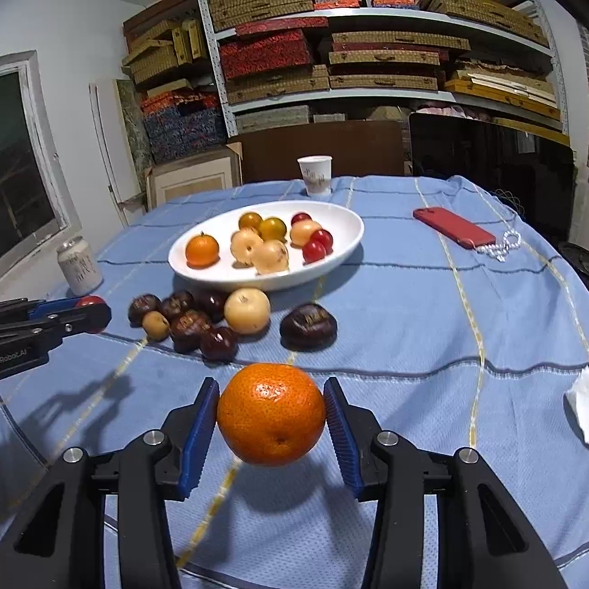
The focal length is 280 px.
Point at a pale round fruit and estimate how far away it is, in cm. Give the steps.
Location: (248, 305)
Edge pixels: (224, 311), (270, 311)
Size in pixels = 270 - 224 = 46 px
Real size ≈ 4.0 cm
Distance from the camera = focal length · real size / size in pixels = 280 · 4.0 / 46 = 24.3 cm
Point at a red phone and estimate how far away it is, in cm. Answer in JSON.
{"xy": [468, 235], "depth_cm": 32.9}
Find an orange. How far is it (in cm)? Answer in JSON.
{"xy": [271, 415], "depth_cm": 10.0}
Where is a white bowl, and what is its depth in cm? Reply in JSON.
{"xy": [343, 222], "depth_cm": 37.2}
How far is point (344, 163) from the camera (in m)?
1.208
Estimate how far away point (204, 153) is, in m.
1.362
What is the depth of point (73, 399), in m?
0.222
